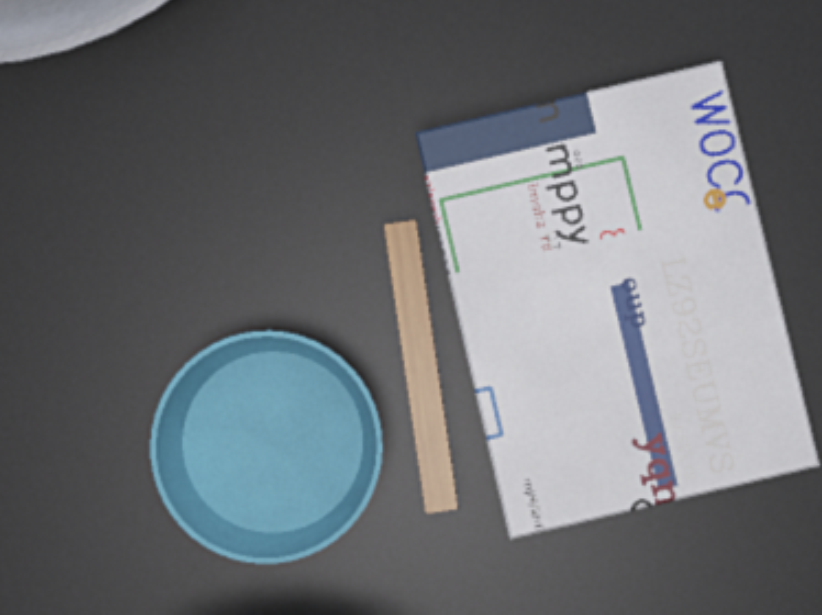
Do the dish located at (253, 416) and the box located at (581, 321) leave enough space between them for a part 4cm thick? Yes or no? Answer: no
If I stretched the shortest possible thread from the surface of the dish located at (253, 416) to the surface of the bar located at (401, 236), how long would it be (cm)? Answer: 1
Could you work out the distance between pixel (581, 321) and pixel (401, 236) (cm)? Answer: 5
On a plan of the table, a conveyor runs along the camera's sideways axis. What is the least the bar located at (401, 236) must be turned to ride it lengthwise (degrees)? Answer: 82
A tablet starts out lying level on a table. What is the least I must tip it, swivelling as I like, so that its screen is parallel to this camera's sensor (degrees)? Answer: 2
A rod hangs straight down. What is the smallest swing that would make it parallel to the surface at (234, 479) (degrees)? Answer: 90
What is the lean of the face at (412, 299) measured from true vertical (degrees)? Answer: 90
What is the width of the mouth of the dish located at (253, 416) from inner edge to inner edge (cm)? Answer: 6
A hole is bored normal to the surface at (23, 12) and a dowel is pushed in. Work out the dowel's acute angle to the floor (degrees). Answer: 66
